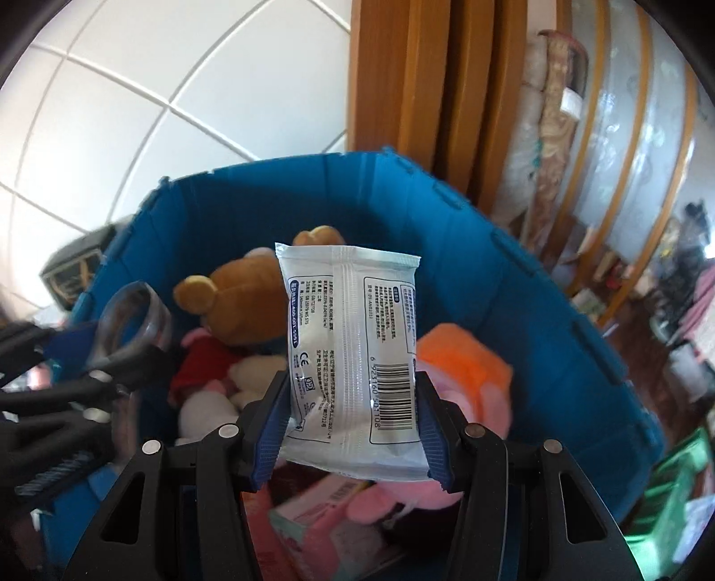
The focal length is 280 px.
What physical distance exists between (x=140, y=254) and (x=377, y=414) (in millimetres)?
309

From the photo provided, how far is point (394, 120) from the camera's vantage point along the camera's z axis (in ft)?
1.76

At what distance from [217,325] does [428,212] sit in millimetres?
278

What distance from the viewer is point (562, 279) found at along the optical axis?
3.395 feet

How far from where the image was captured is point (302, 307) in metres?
0.11

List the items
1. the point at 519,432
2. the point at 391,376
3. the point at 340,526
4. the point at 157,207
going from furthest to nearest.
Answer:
the point at 157,207 → the point at 519,432 → the point at 340,526 → the point at 391,376

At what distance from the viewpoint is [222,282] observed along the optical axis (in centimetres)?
23.4

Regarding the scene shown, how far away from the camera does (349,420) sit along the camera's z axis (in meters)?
0.10

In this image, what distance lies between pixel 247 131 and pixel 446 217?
1.767 feet

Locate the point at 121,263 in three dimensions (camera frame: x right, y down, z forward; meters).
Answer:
(-0.234, -0.042, 0.204)

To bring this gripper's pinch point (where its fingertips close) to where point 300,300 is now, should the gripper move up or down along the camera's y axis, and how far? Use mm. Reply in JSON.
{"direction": "up", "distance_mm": 38}

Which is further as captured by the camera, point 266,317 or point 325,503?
point 266,317

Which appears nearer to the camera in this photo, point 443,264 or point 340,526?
point 340,526

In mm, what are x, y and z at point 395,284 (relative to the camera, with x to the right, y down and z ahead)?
(19, -9, 118)

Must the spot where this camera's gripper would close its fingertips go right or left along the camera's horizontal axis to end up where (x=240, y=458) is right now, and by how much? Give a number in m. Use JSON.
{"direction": "left", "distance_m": 0.033}

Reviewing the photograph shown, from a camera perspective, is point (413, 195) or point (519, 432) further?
point (413, 195)

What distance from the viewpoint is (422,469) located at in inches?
3.78

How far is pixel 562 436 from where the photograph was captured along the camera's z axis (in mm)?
156

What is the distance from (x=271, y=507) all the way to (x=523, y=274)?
26.6 centimetres

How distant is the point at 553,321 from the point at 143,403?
1.196 feet

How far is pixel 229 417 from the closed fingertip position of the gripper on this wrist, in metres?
0.14

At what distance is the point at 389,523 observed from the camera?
0.15m

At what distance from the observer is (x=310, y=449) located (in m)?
0.10

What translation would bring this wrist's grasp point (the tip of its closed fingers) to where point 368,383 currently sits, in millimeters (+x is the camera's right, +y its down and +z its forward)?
(5, -7, -27)

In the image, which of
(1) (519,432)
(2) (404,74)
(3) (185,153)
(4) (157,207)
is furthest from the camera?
(3) (185,153)

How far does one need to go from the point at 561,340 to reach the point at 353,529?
0.20m

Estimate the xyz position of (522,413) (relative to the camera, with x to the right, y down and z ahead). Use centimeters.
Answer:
(15.6, 10.0, 20.3)
